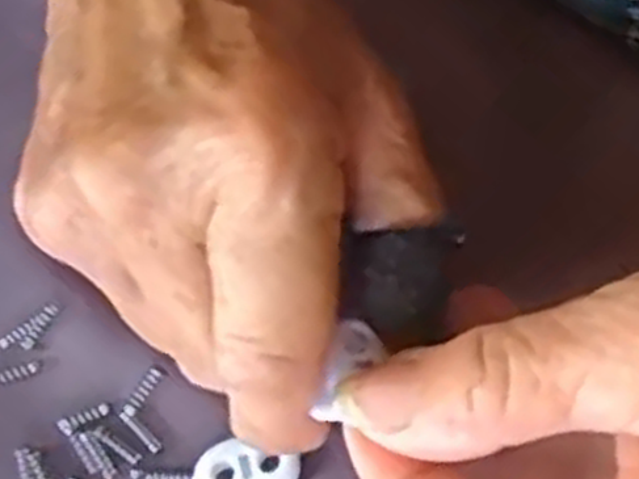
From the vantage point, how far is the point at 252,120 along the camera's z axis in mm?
163

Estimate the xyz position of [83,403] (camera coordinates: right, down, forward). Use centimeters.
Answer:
(-5.3, 3.7, 22.6)

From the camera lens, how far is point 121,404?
0.226 meters

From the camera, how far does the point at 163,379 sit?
0.746 ft

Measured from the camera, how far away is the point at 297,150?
6.55 inches

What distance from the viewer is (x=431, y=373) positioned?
0.179 meters

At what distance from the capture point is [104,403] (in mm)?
226

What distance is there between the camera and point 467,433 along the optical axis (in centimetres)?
17.6

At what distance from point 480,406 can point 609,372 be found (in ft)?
0.071

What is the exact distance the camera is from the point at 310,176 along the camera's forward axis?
169 millimetres

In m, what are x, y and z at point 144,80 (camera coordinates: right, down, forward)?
(-0.030, -0.028, 0.174)

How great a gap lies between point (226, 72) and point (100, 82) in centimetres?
2.8

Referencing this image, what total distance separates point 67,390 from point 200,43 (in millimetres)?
94

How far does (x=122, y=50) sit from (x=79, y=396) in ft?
0.280

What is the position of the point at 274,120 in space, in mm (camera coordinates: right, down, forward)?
(-7, -20, 165)

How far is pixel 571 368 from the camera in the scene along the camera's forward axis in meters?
0.170

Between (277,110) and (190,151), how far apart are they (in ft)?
0.052
